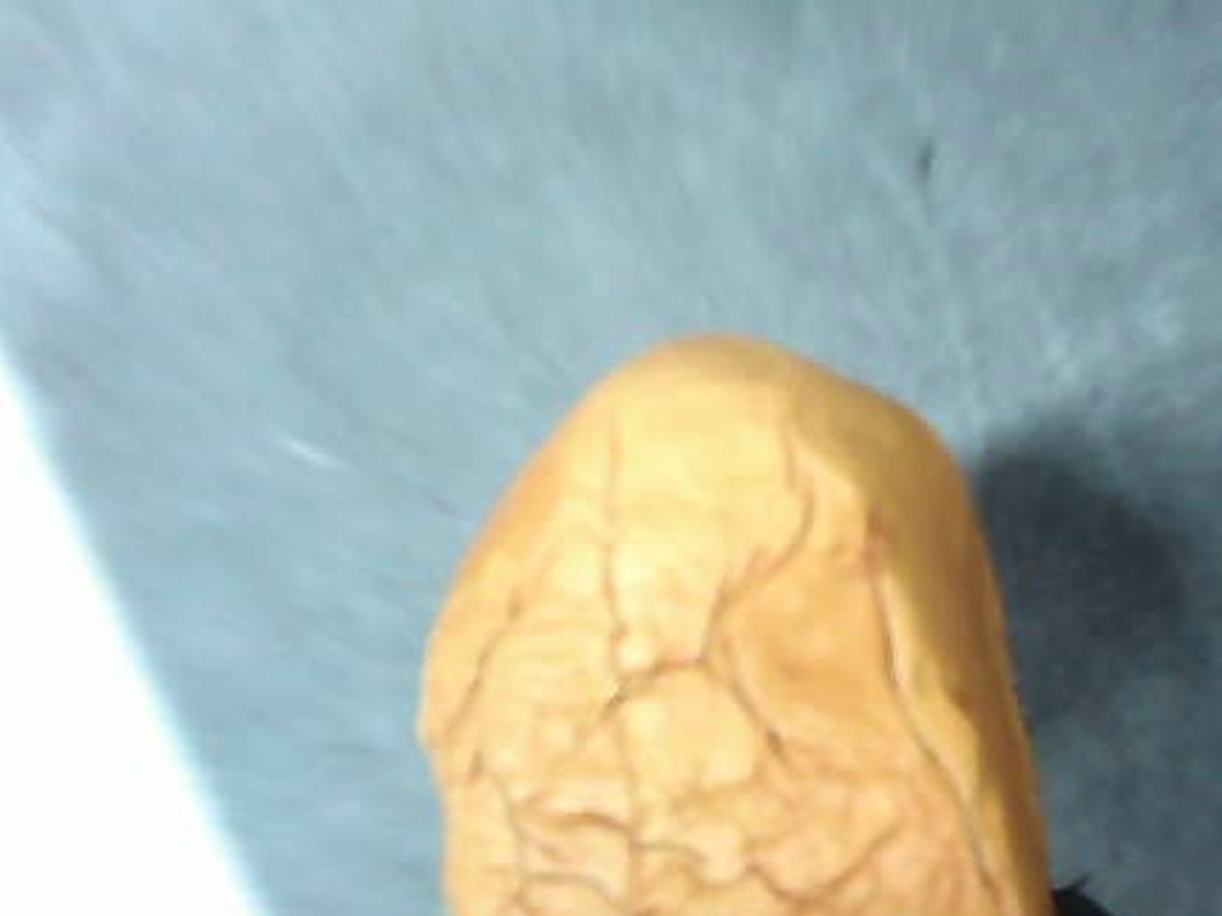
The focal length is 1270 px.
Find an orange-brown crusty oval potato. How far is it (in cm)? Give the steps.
Pixel: (727, 741)
Edge pixels: (445, 886), (1036, 792)
Apparent size = √((1036 - 445)² + (886 - 792)²) = 598 px
Actual size ≈ 4.7 cm
Distance = focal length × actual size / apparent size = 1270 × 4.7 / 598 = 10.0 cm
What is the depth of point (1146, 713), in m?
0.168
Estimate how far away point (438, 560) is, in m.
0.192
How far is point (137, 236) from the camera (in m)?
0.205
